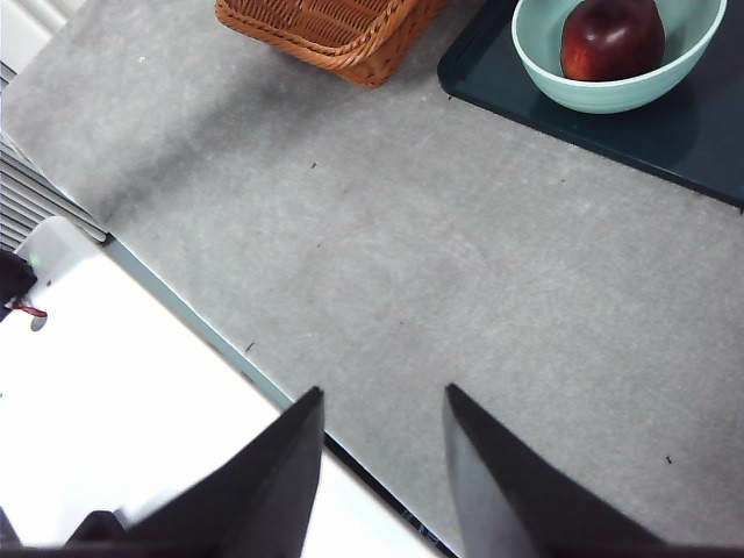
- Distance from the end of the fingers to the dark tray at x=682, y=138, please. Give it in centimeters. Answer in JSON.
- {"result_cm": 30.2}
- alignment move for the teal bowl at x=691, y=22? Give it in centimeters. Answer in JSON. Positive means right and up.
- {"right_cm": 19.2, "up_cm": 10.2}
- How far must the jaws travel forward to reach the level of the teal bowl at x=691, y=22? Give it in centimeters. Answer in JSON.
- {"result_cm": 25.7}
